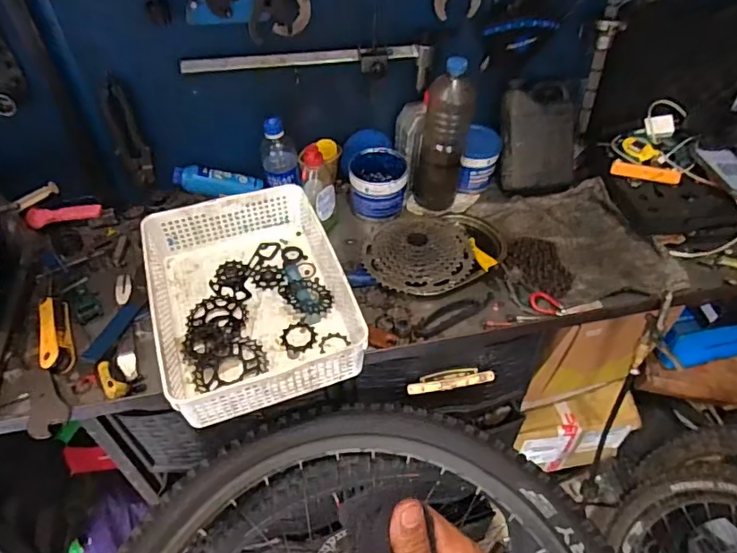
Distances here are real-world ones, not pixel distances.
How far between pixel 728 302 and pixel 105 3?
3.890 feet

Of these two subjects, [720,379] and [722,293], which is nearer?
[722,293]

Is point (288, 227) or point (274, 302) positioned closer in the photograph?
point (274, 302)

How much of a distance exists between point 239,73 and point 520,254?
531mm

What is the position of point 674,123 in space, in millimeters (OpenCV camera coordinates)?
(577, -289, 983)

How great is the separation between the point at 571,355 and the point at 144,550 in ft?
2.445

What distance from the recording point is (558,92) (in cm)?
96.4

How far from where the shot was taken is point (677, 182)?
909 mm

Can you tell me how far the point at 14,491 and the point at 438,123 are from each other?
3.398ft

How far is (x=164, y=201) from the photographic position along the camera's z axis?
92.2 centimetres

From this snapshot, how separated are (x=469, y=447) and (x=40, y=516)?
960mm

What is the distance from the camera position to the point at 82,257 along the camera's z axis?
87.7cm

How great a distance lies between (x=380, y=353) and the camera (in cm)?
74.4

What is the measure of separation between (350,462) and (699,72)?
36.71 inches

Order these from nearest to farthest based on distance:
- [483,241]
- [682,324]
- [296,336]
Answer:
[296,336] → [483,241] → [682,324]

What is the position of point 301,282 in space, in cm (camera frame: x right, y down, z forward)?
(-9.9, 0.9, 77.6)

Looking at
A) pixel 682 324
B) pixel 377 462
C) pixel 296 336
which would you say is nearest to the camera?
pixel 296 336

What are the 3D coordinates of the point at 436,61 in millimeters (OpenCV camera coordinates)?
(113, -356, 865)

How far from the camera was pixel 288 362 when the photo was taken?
699 millimetres

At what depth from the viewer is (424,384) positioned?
0.815m

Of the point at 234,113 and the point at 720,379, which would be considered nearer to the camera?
the point at 234,113

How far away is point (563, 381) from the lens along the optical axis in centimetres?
102.1

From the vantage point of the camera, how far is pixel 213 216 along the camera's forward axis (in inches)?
31.75
